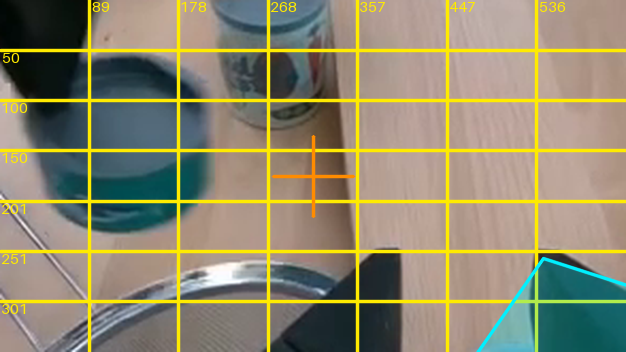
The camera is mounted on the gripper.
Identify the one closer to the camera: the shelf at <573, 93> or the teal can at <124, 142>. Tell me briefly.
The teal can, it seems.
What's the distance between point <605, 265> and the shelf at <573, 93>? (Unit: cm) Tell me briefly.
Approximately 11.1 cm.
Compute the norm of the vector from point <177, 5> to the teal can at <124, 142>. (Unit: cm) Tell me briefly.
About 25.2 cm, straight-line.
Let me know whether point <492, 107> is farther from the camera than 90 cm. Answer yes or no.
No.
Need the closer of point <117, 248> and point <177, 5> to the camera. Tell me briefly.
Point <117, 248> is closest.
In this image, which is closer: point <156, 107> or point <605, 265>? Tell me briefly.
That's point <156, 107>.
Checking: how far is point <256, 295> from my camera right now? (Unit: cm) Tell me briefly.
About 32.1 cm.
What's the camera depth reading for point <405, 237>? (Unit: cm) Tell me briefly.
Somewhere near 32.7 cm.
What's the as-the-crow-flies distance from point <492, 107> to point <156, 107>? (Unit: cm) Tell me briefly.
Roughly 18.8 cm in a straight line.
